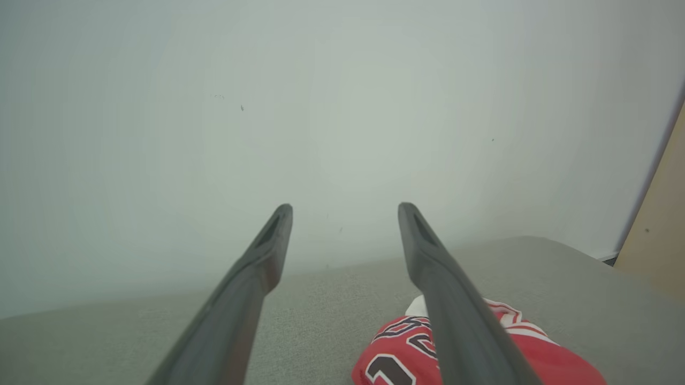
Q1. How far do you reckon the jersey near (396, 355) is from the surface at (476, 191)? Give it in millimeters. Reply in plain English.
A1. Straight-line distance, the jersey near (396, 355) to the surface at (476, 191): 579 millimeters.

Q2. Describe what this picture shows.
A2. Two grey gripper fingers point out over a grey surface in front of a pale wall, with a red, white and black piece of clothing lying at the lower right.

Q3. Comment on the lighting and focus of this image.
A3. Dim, even light; gripper fingers slightly blurry

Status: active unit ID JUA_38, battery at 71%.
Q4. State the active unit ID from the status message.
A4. The active unit ID is JUA_38.

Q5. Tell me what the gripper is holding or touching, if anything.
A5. Nothing, it looks empty

